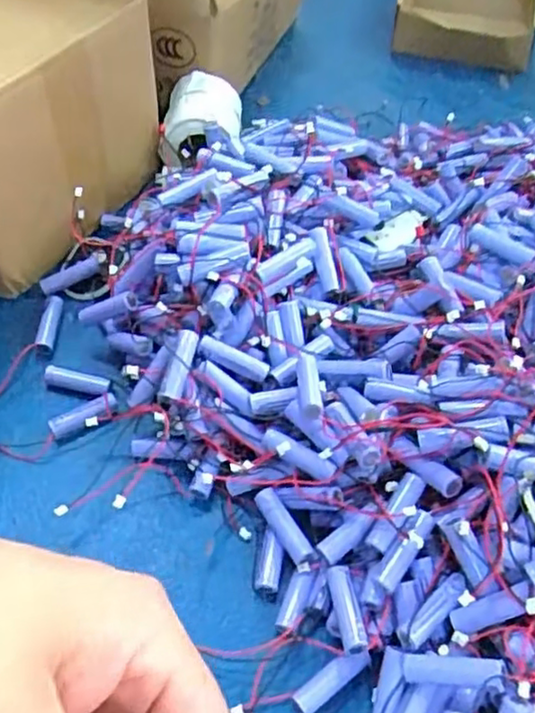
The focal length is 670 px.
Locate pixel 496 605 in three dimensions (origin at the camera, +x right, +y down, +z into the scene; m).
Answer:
(0.118, 0.128, 0.344)

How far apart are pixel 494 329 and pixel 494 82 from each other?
492mm

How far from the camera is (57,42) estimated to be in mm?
491

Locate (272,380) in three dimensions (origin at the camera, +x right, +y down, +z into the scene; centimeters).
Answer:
(0.4, 1.6, 45.3)

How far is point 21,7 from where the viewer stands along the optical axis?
0.539 meters

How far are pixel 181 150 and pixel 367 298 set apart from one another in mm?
247

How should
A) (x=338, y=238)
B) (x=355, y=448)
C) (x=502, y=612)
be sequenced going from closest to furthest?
(x=502, y=612), (x=355, y=448), (x=338, y=238)

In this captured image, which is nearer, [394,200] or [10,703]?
[10,703]

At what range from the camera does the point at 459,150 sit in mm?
640

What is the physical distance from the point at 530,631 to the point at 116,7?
520 millimetres

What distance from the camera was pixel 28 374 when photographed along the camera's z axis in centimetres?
50.5

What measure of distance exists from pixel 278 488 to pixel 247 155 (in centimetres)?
27.0

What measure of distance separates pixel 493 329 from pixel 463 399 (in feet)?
0.267

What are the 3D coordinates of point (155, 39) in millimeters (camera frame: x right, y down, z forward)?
(-107, -301, 646)

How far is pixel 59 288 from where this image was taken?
55.1cm

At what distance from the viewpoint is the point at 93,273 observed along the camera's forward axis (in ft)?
1.814

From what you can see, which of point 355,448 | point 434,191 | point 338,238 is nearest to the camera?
point 355,448

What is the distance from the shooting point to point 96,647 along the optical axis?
14.7 centimetres

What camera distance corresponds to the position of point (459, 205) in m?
0.593

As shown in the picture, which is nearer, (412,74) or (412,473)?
(412,473)

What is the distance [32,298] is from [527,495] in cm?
39.8

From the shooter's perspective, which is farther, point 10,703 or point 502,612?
point 502,612

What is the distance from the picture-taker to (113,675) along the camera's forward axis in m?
0.148
